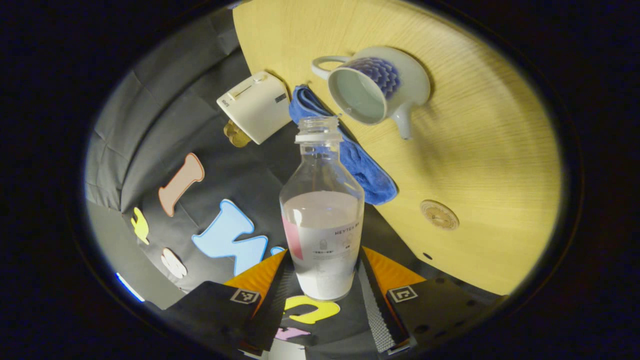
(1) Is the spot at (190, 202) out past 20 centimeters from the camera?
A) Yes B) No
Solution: A)
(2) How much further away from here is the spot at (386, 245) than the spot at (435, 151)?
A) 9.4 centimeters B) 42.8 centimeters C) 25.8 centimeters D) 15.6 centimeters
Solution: B)
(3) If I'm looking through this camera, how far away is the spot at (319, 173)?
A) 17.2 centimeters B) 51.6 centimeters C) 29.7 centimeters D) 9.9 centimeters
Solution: D)
